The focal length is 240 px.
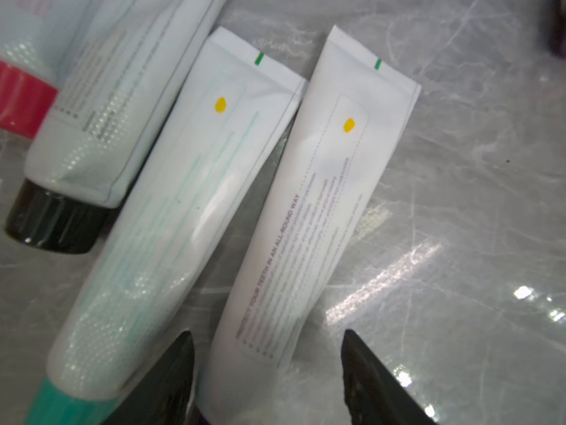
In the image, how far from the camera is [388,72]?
110mm

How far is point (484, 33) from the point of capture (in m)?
0.12

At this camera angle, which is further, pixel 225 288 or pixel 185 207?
pixel 225 288

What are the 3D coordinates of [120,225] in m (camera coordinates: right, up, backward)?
(-0.062, -0.004, -0.087)

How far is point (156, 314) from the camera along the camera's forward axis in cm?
8.8

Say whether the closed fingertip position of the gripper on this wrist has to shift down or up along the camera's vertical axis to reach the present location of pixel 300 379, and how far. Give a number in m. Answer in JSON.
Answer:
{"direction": "down", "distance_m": 0.024}

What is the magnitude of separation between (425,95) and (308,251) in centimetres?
8.9

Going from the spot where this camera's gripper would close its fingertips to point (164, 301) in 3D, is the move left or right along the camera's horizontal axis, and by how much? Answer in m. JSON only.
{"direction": "left", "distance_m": 0.040}

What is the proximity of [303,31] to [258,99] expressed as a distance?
4.2 centimetres

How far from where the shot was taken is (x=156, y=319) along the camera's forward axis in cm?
8.8

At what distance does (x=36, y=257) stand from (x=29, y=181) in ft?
0.15

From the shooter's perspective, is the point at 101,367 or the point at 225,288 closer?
the point at 101,367

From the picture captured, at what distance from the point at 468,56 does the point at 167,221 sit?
0.15 meters

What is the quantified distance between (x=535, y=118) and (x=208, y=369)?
0.602 feet

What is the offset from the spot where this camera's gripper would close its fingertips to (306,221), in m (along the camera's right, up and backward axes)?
(0.014, 0.046, 0.000)

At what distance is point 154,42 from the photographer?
0.278ft

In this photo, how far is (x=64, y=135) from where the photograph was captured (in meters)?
0.08

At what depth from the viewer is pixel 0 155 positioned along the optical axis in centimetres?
9.9

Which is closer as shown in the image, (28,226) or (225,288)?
(28,226)

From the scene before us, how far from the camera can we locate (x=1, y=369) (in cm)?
10.1

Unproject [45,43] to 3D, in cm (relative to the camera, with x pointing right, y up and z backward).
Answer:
(-8.3, 5.5, -7.7)

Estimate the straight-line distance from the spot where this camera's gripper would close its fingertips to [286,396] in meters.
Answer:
0.04

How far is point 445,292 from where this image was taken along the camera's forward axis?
0.12m

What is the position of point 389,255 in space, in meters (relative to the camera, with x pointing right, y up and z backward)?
(0.050, -0.019, -0.115)

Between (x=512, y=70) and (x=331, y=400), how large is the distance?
0.17 m
